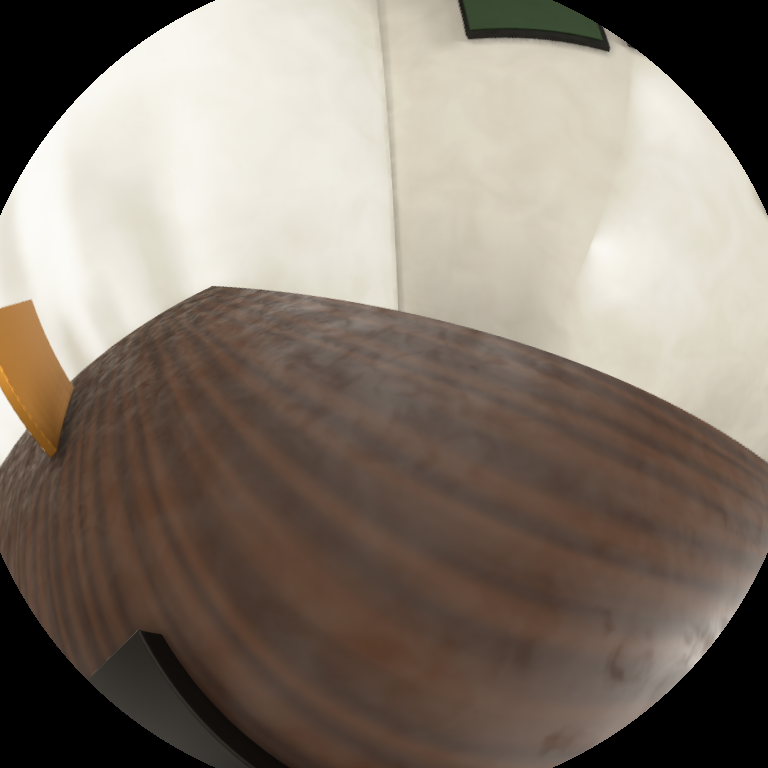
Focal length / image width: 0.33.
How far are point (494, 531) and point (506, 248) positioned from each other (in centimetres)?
145.1

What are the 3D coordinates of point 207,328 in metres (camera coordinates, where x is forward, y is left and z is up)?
(0.337, 0.289, 0.091)

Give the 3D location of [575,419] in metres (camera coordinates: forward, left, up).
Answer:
(0.154, -0.147, -0.027)

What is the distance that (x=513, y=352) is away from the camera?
0.744 ft

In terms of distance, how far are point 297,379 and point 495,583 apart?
206mm

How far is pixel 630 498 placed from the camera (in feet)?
0.314

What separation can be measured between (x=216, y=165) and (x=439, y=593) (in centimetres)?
109.7

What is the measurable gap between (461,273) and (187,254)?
1.396 m

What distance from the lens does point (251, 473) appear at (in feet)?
0.458

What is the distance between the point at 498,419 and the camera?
0.163 m

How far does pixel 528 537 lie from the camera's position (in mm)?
98

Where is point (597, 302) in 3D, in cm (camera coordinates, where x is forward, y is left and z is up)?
(97.0, -115.2, 44.0)

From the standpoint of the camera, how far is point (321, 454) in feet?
0.495

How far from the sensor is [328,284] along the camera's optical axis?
3.848 feet

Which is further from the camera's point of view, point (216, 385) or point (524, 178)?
point (524, 178)

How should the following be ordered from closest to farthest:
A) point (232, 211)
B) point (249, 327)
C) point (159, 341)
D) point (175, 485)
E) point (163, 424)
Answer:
point (175, 485)
point (163, 424)
point (249, 327)
point (159, 341)
point (232, 211)

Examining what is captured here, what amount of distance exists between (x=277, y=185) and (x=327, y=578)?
1.145 meters

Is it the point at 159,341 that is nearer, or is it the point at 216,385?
the point at 216,385

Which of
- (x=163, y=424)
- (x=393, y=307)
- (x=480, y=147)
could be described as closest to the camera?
(x=163, y=424)

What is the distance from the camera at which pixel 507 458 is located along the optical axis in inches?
5.45

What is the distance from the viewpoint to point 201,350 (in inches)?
10.96

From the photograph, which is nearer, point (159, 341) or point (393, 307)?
point (159, 341)

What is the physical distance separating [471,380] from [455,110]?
1.596m
